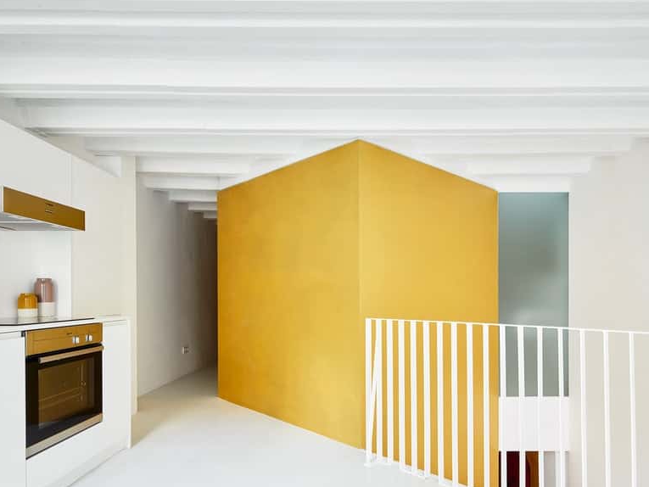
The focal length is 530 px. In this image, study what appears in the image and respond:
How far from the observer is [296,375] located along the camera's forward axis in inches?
191

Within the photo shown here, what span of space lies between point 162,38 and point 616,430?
196 inches

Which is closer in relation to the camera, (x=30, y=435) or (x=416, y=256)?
(x=30, y=435)

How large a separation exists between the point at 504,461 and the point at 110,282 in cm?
354

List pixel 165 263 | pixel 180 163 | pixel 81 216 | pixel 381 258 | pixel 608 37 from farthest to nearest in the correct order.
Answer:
pixel 165 263
pixel 180 163
pixel 381 258
pixel 81 216
pixel 608 37

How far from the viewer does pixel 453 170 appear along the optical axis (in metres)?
5.16

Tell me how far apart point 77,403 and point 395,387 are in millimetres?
2362

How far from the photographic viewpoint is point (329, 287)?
4.52m

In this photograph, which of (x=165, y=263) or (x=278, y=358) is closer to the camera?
(x=278, y=358)

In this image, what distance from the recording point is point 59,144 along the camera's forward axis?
4.54 metres

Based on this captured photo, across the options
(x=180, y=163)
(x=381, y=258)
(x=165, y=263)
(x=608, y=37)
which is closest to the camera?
(x=608, y=37)

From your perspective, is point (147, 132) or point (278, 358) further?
point (278, 358)

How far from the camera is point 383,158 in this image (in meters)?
4.53

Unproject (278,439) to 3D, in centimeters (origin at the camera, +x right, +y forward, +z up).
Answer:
(-37, 428, -159)

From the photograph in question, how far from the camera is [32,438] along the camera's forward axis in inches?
112

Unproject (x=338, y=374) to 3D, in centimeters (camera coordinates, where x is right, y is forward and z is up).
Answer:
(12, 437, -109)

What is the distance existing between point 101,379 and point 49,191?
51.6 inches

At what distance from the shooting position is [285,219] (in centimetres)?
505

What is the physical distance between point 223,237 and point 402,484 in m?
3.51

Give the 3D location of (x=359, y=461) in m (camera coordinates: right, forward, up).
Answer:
(0.25, 3.70, -1.54)

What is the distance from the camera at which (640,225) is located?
4.56 m

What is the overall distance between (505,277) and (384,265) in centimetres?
196

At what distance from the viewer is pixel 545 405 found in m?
5.76
